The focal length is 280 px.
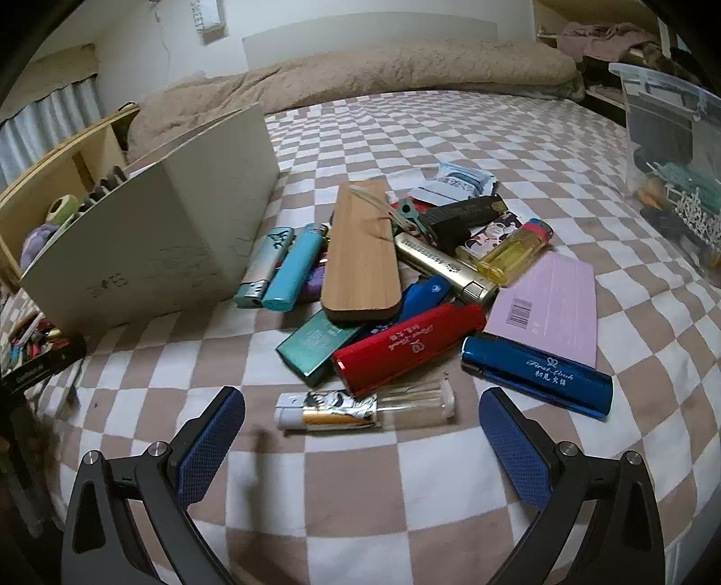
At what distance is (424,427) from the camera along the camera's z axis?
0.11m

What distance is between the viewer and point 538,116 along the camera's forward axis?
0.47 m

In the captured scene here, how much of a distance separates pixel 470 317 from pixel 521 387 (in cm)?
4.4

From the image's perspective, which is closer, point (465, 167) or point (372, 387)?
point (372, 387)

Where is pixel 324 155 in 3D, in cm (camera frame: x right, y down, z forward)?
(-5.8, -23.1, 36.9)

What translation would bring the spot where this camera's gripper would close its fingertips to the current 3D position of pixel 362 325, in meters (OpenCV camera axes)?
(-0.001, -0.028, 0.012)

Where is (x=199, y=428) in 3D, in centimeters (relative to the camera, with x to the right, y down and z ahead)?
(-5.5, 4.0, 7.6)

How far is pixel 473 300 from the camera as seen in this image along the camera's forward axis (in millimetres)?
143

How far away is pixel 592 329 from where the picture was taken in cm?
11.2

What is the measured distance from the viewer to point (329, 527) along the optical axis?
8.2 cm

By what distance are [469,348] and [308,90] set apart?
0.99m

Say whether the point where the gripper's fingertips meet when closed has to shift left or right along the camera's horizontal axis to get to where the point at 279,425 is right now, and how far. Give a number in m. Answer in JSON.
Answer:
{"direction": "left", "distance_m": 0.038}

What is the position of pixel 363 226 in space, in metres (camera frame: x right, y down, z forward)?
(0.000, -0.057, 0.185)

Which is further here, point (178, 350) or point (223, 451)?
point (178, 350)

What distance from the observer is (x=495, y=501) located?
3.08 inches

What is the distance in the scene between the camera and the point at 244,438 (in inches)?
4.46

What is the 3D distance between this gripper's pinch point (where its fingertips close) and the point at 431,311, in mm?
48

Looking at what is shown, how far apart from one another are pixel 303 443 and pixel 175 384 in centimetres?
9.5

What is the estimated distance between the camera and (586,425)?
0.283ft

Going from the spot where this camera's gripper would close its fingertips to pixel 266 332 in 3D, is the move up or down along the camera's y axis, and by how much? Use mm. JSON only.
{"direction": "up", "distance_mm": 22}

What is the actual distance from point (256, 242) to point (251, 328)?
0.10 metres

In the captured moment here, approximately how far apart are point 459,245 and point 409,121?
0.43m

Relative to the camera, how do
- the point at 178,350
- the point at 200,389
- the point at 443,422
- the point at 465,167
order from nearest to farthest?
the point at 443,422 < the point at 200,389 < the point at 178,350 < the point at 465,167

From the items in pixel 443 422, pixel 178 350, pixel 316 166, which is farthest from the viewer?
pixel 316 166

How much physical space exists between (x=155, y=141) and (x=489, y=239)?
3.912 ft

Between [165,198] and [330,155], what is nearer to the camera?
[165,198]

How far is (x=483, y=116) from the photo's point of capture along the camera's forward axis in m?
0.45
